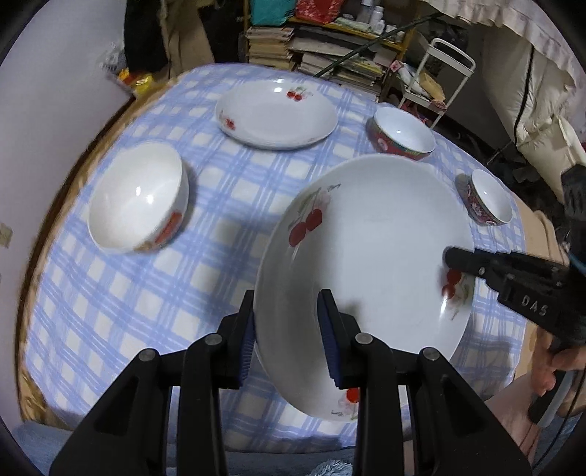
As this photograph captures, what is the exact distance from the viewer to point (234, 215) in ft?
0.847

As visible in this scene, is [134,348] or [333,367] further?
[134,348]

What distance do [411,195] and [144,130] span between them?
0.409 meters

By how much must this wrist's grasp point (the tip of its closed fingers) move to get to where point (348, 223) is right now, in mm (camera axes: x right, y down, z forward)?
(38, -44, 12)

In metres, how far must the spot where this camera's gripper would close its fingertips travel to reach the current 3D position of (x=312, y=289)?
0.015

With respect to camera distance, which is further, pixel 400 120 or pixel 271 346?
pixel 400 120

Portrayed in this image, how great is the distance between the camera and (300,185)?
10.99 inches

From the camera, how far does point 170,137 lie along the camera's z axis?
28.9 cm

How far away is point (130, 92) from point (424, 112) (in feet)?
5.504

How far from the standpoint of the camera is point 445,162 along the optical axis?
340mm

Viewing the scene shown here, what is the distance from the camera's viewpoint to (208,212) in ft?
0.836

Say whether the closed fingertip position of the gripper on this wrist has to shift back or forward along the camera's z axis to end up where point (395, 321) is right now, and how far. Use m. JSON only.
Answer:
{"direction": "forward", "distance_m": 0.021}

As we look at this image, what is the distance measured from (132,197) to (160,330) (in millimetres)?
169

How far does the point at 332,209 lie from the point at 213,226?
163mm

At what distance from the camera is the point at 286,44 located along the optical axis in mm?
714

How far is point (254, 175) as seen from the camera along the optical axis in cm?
27.8

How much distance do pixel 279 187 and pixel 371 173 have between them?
16.0cm

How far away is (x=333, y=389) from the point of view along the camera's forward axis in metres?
0.123

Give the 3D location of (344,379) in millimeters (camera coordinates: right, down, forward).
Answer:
(18, 48, 64)

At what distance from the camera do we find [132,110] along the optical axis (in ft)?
1.218

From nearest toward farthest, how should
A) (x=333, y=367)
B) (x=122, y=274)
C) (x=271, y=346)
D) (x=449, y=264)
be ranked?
(x=333, y=367) < (x=271, y=346) < (x=449, y=264) < (x=122, y=274)

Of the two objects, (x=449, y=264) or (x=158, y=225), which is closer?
(x=449, y=264)

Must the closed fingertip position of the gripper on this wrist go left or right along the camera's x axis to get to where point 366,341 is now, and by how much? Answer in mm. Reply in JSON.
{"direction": "right", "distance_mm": 29}

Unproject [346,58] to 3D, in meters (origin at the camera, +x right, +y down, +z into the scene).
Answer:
(0.227, -0.723, 0.673)

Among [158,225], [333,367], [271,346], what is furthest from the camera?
[158,225]

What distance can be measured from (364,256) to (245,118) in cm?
29.1

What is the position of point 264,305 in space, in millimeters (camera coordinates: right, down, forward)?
(-13, 33, 108)
